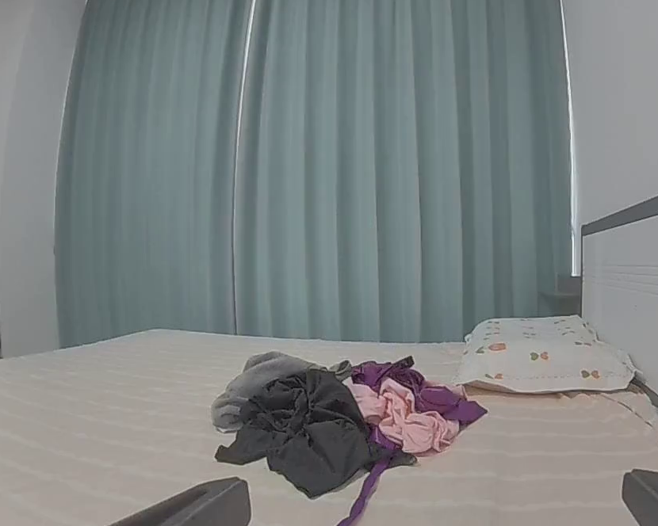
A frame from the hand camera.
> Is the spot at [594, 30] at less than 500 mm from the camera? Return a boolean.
false
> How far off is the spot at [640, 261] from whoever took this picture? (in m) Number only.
0.783
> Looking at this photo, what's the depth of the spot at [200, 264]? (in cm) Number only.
232.9
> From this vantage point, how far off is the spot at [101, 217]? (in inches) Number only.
104.2
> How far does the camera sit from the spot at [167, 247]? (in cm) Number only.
242.2
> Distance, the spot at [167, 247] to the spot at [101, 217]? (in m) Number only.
0.646
